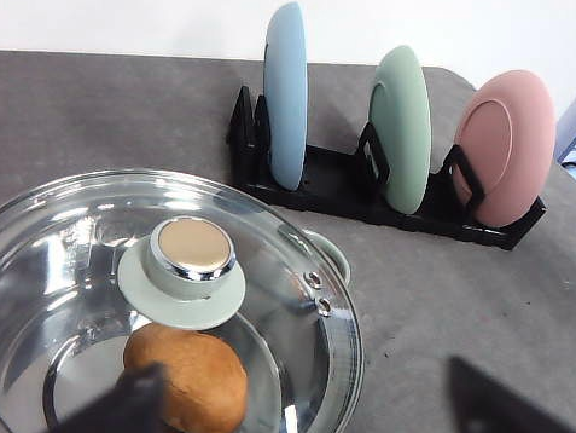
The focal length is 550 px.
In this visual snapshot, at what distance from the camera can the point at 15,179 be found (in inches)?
21.95

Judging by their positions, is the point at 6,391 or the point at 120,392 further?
the point at 6,391

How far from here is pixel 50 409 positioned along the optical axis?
370 millimetres

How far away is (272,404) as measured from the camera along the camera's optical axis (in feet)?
1.372

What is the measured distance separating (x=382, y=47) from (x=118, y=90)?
517mm

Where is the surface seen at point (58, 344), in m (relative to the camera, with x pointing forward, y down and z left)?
(0.400, 0.092, 0.164)

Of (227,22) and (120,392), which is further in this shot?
(227,22)

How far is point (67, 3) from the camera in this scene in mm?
708

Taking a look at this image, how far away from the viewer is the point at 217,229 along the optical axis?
0.309 m

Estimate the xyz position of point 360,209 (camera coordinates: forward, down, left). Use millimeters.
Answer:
(684, -8, -91)

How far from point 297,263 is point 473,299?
0.336 m

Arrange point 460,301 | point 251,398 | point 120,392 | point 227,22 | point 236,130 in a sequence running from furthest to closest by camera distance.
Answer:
point 227,22
point 236,130
point 460,301
point 251,398
point 120,392

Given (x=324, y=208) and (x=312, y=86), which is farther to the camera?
(x=312, y=86)

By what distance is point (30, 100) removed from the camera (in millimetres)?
654

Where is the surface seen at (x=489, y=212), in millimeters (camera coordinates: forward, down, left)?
(696, -6, -259)

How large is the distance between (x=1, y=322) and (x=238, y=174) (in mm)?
343

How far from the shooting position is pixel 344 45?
981 mm

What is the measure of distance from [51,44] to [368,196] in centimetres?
45.4

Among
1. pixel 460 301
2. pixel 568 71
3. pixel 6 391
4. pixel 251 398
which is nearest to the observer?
pixel 6 391

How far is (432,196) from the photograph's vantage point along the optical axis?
2.485 ft

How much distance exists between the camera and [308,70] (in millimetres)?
949

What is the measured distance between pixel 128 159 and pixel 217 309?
0.383m

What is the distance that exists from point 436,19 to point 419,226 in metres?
0.516
